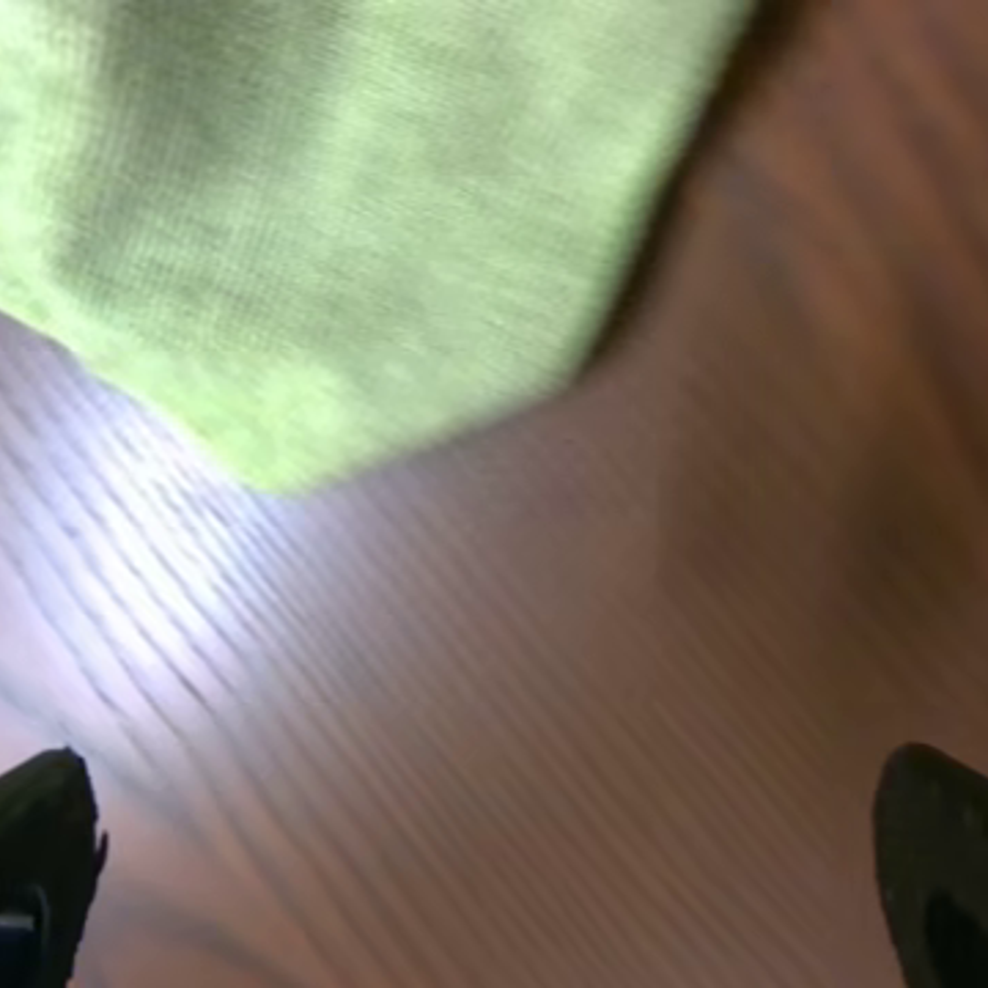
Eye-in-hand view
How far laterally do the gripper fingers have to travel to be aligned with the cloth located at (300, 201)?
33 mm left

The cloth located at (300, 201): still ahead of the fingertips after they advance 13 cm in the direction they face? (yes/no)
no

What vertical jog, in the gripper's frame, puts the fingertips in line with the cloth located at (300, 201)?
51 mm up

